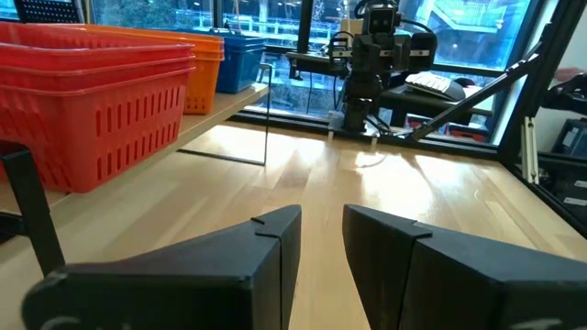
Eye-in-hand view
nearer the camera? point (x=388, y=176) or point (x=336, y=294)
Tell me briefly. It looks like point (x=336, y=294) is nearer.
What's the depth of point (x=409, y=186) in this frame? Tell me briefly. It's roughly 54.1 centimeters from the lens.
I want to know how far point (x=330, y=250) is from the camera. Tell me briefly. That's 35.9 centimeters.
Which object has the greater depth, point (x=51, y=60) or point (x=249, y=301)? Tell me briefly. Point (x=51, y=60) is further.
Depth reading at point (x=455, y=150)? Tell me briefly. 73.2 centimeters.
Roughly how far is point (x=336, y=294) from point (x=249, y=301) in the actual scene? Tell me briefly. My estimate is 28.8 centimeters.
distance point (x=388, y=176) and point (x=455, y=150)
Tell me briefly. Just about 27.4 centimeters.
